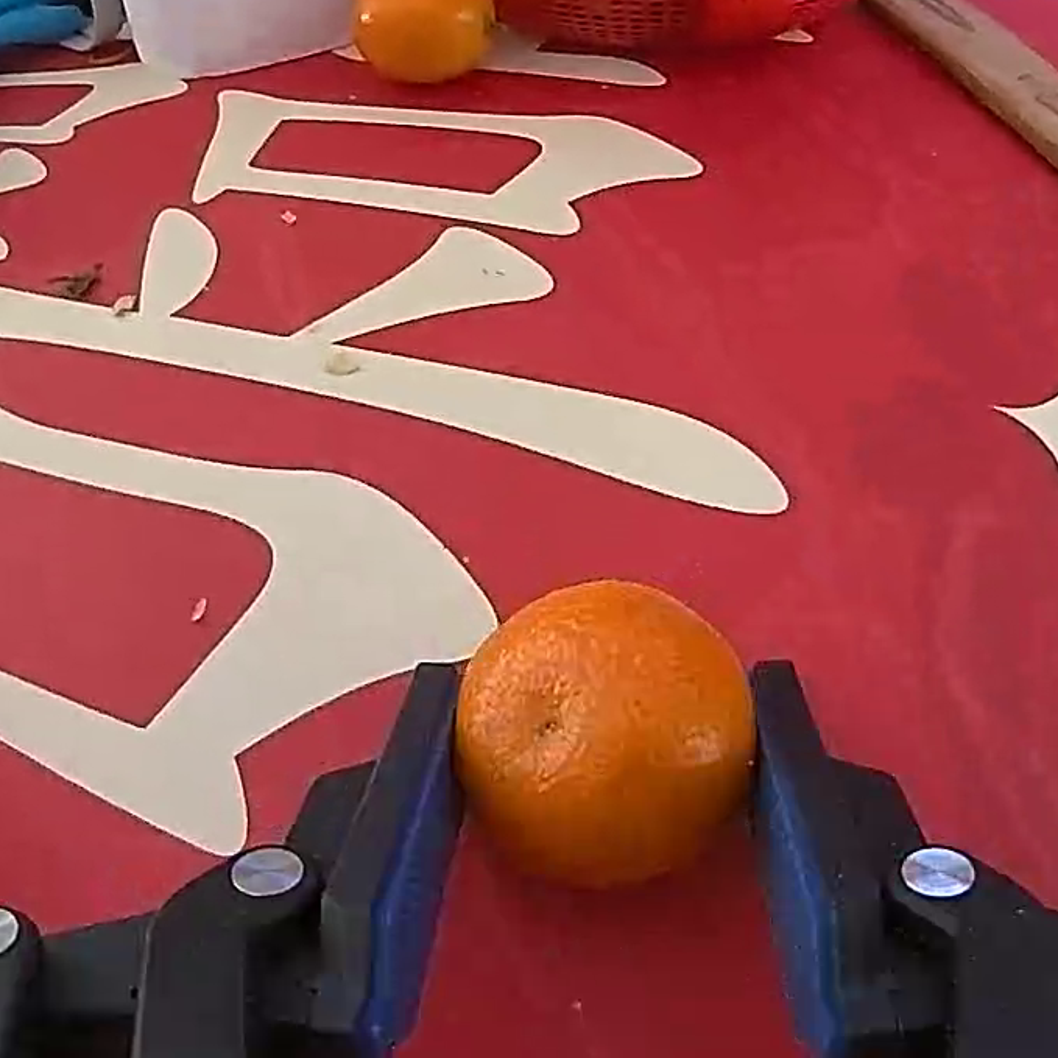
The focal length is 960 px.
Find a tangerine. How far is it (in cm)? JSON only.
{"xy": [608, 739], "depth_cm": 9.6}
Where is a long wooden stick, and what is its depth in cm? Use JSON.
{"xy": [1015, 92], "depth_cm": 22.3}
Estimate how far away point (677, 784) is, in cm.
9.6
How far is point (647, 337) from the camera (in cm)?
17.6
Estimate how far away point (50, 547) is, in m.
0.145
